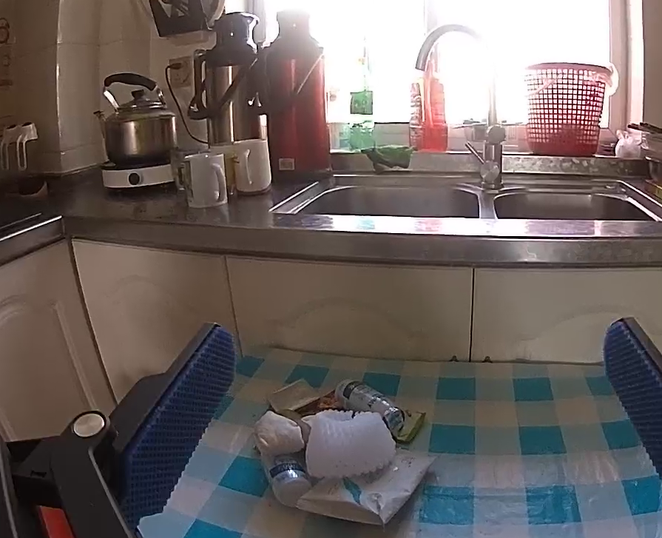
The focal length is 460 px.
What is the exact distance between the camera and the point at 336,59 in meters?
1.178

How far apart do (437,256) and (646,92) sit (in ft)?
2.566

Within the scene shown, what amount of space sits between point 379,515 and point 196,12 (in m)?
1.217

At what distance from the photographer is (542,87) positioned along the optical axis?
909mm

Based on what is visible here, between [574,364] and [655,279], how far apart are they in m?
0.185

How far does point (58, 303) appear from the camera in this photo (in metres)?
0.868

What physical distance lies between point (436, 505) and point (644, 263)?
45.0 centimetres

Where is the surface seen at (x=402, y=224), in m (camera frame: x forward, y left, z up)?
(0.666, -0.105, 0.065)

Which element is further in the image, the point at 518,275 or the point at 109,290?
the point at 109,290

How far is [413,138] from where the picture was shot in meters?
1.151

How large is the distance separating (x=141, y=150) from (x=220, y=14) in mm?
443

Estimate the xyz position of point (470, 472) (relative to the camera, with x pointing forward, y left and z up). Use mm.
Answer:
(469, -147, -238)

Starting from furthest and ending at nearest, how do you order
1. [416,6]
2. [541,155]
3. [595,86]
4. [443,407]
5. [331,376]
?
1. [416,6]
2. [541,155]
3. [595,86]
4. [331,376]
5. [443,407]

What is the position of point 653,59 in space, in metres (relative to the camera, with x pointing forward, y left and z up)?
(0.829, -0.785, 0.504)

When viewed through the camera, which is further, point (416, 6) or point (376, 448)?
point (416, 6)

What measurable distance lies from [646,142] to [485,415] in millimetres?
739

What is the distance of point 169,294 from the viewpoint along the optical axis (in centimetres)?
83.2

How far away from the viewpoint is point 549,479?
43.3 centimetres

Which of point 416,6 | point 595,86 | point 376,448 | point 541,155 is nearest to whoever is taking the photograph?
point 376,448

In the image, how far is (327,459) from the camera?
431 millimetres

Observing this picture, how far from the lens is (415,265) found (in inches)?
26.05

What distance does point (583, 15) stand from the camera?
95.9cm
